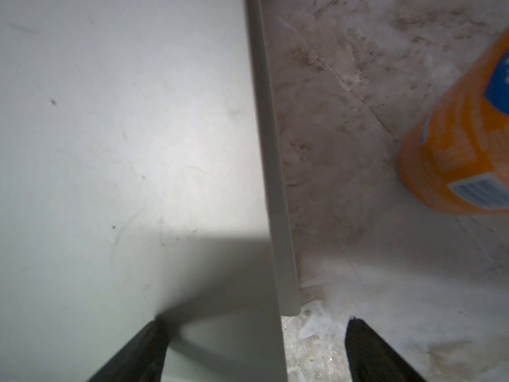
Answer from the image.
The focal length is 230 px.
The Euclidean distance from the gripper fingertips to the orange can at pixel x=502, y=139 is 10.3 cm.
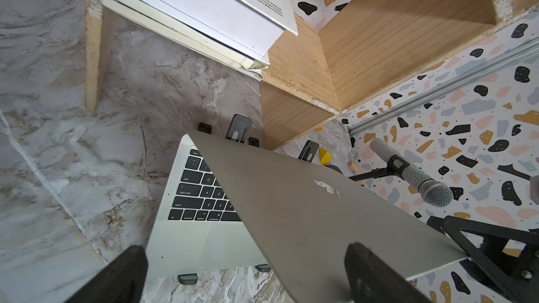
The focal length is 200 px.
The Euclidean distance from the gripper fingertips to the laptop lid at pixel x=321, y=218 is 8.4 cm.
